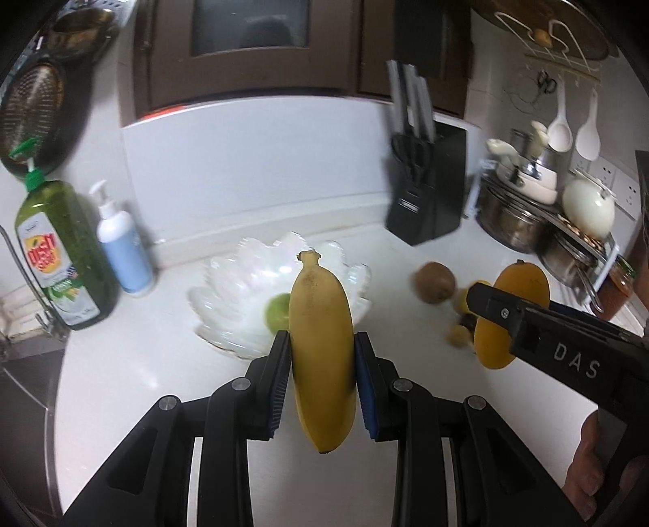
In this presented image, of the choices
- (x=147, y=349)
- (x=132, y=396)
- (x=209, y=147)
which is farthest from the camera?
(x=209, y=147)

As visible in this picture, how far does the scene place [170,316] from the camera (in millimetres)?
294

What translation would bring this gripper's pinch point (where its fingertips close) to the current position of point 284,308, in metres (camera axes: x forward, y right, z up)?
(0.116, -0.036, 0.001)

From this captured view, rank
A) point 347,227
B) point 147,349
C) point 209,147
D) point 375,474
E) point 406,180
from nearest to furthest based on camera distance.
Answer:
point 375,474 → point 147,349 → point 209,147 → point 406,180 → point 347,227

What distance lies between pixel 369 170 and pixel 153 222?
39.7cm

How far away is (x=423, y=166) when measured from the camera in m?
0.350

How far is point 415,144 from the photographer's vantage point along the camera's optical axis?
328 millimetres

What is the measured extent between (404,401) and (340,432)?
3.9cm

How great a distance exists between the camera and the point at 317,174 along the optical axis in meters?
0.407

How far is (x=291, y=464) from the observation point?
0.171m

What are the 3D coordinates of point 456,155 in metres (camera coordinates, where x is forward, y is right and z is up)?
(0.347, 0.233, 0.207)

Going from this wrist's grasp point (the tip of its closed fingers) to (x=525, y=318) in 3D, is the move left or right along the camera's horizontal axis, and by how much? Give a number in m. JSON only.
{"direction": "right", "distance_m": 0.077}

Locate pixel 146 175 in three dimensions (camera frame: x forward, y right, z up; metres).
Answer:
(0.283, -0.262, 0.149)

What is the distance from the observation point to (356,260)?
40.4 centimetres

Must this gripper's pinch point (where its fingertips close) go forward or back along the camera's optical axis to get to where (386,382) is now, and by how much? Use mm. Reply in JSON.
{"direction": "back", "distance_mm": 52}

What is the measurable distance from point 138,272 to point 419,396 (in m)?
0.377

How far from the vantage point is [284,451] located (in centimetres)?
18.1

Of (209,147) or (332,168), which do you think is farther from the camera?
(332,168)

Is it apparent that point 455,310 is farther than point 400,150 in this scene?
No

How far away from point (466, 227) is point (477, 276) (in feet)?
0.671

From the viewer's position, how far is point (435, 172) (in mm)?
347

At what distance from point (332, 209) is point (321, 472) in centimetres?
40.6

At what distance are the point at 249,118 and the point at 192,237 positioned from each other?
0.685 ft

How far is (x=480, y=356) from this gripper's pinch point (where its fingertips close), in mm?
106

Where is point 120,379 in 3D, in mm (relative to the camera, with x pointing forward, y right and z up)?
(209, -244, -126)

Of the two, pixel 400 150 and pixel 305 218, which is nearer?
pixel 400 150

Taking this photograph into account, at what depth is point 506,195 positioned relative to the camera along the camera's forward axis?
43.9cm
